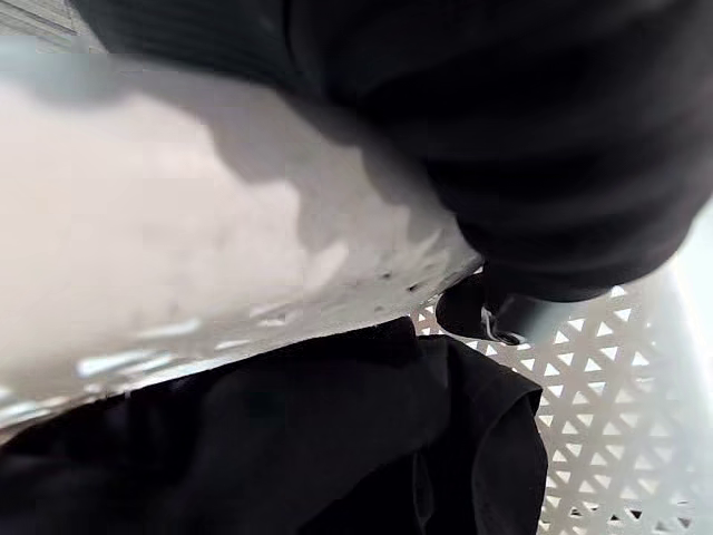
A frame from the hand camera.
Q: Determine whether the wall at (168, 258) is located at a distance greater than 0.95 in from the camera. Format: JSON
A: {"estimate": true}
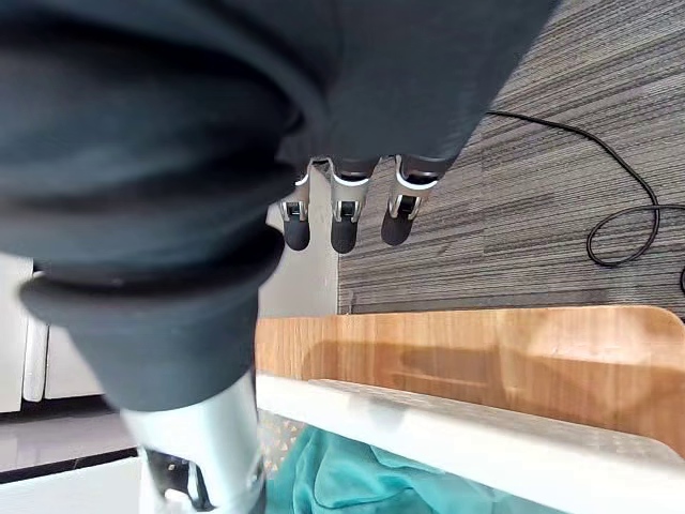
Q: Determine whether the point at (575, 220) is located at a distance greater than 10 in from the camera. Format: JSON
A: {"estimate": true}
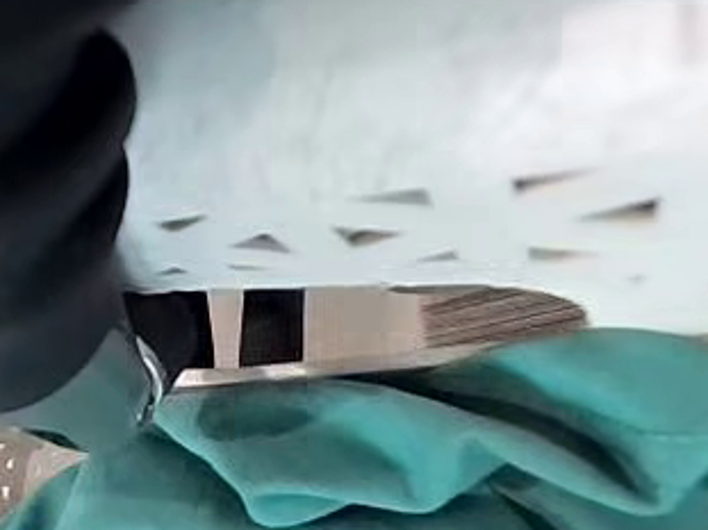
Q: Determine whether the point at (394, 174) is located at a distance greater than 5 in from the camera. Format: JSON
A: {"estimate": false}
